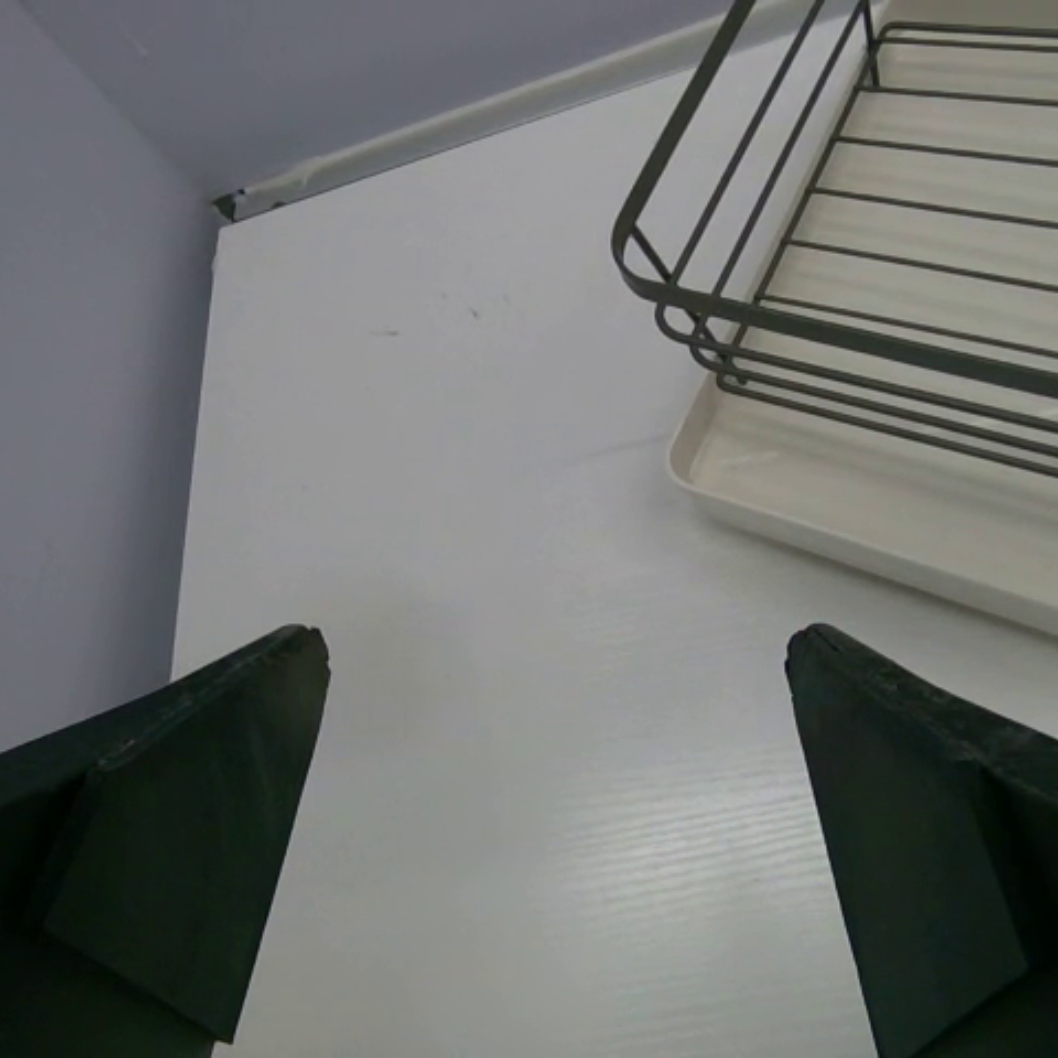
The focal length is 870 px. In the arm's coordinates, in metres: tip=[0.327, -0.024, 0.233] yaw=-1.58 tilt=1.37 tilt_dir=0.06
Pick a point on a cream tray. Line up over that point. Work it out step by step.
Cream tray: pixel (933, 497)
Spot straight below the gripper: (742, 823)
Offset right in the image ≈ 0.089 m
Offset up in the image ≈ 0.114 m
Image right, in the arm's axes = (cos(yaw), sin(yaw)) = (cos(-1.58), sin(-1.58)) = (-0.009, -1.000)
Image up, in the arm's axes = (-sin(yaw), cos(yaw)) = (1.000, -0.009)
Move = offset right × image right + offset up × image up = 0.089 × (-0.009, -1.000) + 0.114 × (1.000, -0.009) = (0.113, -0.090) m
New position = tip + move = (0.327, -0.024) + (0.113, -0.090) = (0.440, -0.114) m
Distance to move = √(0.113² + (-0.090)²) = 0.144 m
Lined up before the move (within 0.02 m)? 0.144 ≥ 0.02, so no
